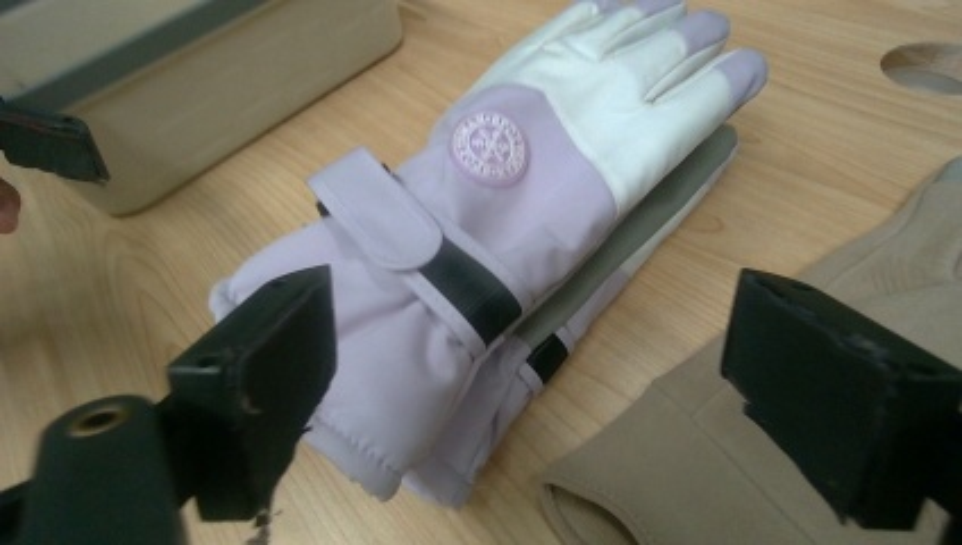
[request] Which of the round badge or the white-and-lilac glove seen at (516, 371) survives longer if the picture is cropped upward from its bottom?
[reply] The round badge.
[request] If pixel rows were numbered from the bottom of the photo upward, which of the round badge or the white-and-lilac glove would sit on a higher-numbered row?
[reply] The round badge.
